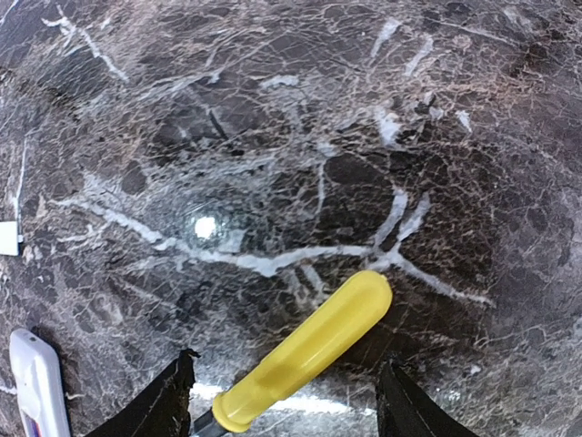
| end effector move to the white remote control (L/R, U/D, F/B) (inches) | 6 to the left, 2 down, 1 forward |
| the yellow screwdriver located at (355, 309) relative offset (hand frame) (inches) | 1 to the right, 1 up, 0 forward |
